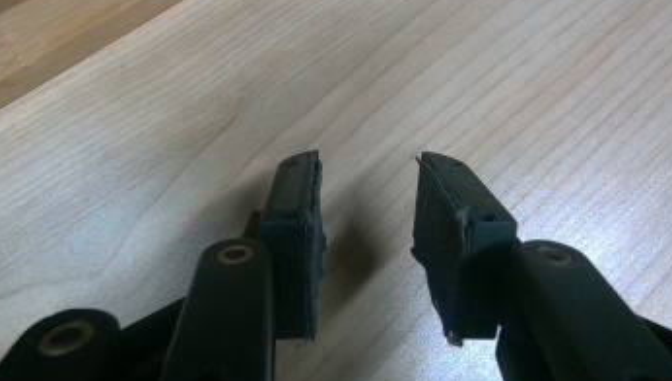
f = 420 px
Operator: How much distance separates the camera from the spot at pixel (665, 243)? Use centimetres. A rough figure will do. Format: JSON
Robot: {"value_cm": 13}
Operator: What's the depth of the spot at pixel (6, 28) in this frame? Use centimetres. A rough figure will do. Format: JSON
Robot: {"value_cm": 12}
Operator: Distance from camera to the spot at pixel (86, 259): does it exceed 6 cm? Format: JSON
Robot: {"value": true}
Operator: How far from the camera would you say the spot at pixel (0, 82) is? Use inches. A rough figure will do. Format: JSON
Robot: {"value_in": 5}
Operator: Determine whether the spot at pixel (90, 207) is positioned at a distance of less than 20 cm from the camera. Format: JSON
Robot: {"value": true}
